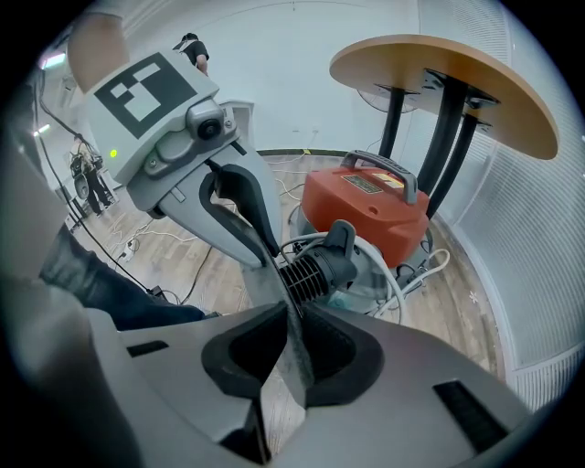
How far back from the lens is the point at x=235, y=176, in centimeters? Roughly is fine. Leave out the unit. 11
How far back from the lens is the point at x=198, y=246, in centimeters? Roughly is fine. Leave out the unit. 67
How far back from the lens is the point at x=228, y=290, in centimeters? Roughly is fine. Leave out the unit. 52
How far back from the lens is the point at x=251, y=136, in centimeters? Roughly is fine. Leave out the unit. 160
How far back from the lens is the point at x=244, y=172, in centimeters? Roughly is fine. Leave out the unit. 11
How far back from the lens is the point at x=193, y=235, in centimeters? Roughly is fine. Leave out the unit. 73
